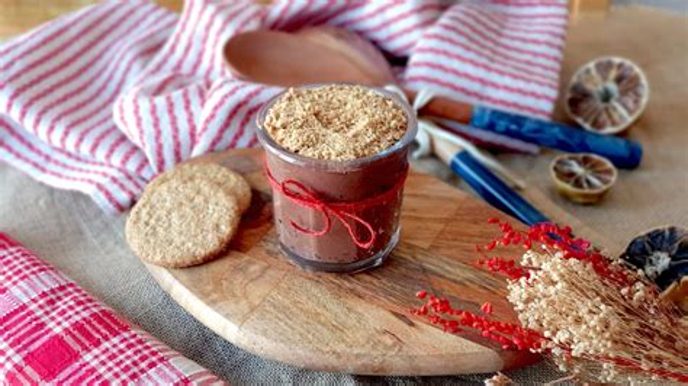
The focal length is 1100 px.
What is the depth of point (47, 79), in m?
0.69
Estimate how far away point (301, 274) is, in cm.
54.1
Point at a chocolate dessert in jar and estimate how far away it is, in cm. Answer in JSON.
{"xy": [337, 173], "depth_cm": 50.5}
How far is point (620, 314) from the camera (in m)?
0.48
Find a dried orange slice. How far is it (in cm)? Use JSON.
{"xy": [607, 95], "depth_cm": 69.2}
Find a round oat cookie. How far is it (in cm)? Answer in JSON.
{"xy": [182, 224], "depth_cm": 55.9}
